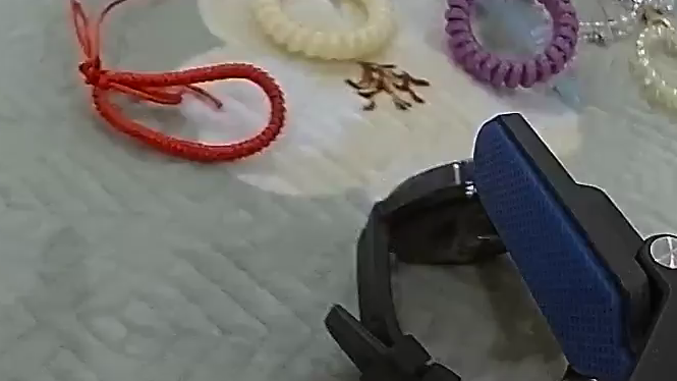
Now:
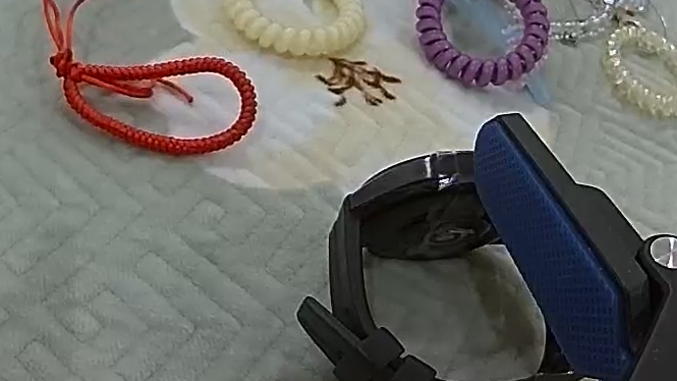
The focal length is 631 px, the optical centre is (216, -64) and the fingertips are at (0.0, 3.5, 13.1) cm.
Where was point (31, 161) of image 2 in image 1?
[61, 168]
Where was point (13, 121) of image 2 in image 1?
[44, 128]
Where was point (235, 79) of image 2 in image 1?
[264, 85]
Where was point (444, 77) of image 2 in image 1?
[473, 80]
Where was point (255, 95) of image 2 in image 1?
[284, 100]
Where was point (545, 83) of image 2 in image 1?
[574, 84]
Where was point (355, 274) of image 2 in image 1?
[383, 280]
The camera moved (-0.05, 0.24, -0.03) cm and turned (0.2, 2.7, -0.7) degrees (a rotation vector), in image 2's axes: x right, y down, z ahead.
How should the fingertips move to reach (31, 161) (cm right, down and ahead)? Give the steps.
Same point in image 1: (61, 168)
Lens distortion: large, but it mostly cancels out here
Corrected for the turn = (61, 168) rotated by (-0.2, -2.7, 0.7) degrees = (26, 171)
Parallax in y = 171 - 161 = 10 px
Pixels from centre = 171 - (-64) = 235 px
Depth = (focal length * move down - pixels from centre * move ahead) / parallax = (631 * 0.24 - 235 * (-0.03)) / 10 = (151.44 - (-7.05)) / 10 = 158.49 / 10 = 15.8 cm
Right of the camera: about -5.0 cm
Down from the camera: about 6.1 cm
From the fingertips = (right, down, depth) - fingertips = (-5.0, 6.1, 15.8) - (0.0, 3.5, 13.1) = (-5.0, 2.6, 2.7) cm
If I closed now, would that point be between the fingertips? no
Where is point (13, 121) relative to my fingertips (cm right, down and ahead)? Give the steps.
Same point in image 1: (44, 128)
Lens distortion: too large to triangulate
Estimated depth: about 17.2 cm
Right of the camera: about -5.9 cm
Down from the camera: about 5.4 cm
From the fingertips = (right, down, depth) - fingertips = (-5.9, 5.4, 17.2) - (0.0, 3.5, 13.1) = (-5.9, 1.9, 4.1) cm
If I closed now, would that point be between the fingertips? no
